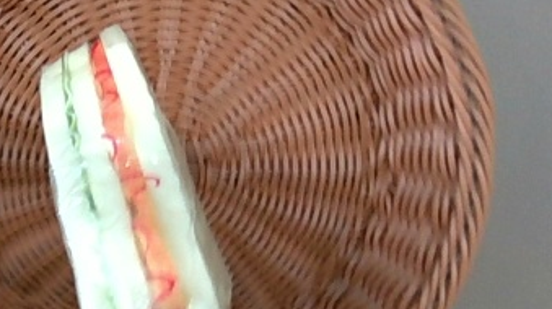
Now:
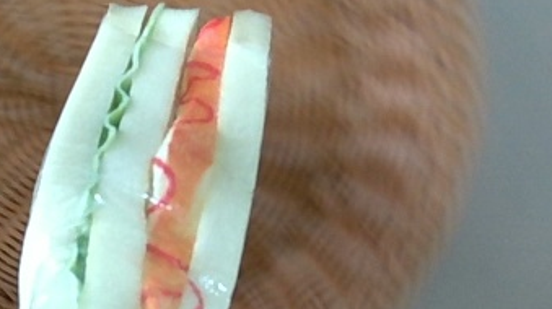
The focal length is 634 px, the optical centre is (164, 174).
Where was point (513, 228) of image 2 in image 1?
[542, 183]
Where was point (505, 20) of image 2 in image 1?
[485, 12]
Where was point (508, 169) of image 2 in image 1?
[523, 134]
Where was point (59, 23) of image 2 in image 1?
hidden
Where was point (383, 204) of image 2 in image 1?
[430, 188]
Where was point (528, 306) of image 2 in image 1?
out of view
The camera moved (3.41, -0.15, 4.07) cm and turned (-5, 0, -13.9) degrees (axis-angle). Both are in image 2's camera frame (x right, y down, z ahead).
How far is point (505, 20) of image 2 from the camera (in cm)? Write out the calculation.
In image 1: (485, 12)
Lens distortion: small
With the camera's turn undone = (485, 12) rotated by (5, 0, 13.9) degrees = (529, 37)
Parallax in x = 529 - 505 = 24 px
Pixels from centre = 529 - 164 = 365 px
Depth = (focal length * move right - pixels from centre * move ahead) / parallax = (634 * 3.41 - 365 * 4.07) / 24 = (2161.94 - 1485.55) / 24 = 676.39 / 24 = 28.2 cm
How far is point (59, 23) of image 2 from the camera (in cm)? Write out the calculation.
In image 1: hidden, so can't triangulate
Estimated depth: about 28.2 cm
